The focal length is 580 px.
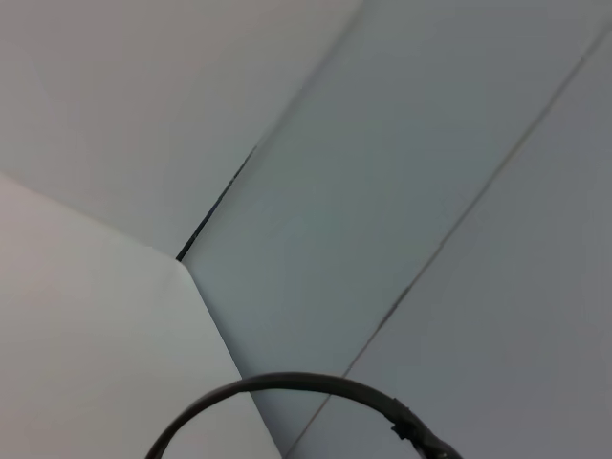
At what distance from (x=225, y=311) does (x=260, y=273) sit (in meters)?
0.07

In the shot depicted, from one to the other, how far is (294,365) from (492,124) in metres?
0.32

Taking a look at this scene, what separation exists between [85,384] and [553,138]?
17.03 inches

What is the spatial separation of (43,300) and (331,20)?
0.51 m

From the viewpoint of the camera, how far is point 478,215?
51.9 cm

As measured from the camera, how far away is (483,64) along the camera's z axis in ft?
1.92

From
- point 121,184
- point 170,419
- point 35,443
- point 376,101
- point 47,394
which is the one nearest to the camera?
point 35,443

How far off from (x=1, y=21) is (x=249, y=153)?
33.7 cm

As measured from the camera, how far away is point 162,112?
75.6 centimetres

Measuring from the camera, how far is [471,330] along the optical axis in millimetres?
481

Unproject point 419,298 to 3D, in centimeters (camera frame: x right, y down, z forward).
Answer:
(9.8, 6.3, 53.3)

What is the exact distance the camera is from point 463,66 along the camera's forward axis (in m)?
0.60

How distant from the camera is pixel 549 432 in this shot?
40.3cm

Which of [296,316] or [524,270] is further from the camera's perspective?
[296,316]

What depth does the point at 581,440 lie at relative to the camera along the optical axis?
1.264 feet

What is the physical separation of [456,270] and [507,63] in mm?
210

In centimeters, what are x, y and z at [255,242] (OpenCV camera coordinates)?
(-7.4, 1.5, 75.5)

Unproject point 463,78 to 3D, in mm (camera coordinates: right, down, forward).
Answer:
(155, -156, 598)

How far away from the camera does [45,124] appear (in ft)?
2.32

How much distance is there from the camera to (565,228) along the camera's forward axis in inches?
17.84

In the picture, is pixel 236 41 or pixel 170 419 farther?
pixel 236 41

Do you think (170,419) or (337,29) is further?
(337,29)

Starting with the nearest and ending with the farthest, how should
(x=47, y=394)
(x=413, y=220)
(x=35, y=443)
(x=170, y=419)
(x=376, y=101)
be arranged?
(x=35, y=443) < (x=47, y=394) < (x=170, y=419) < (x=413, y=220) < (x=376, y=101)
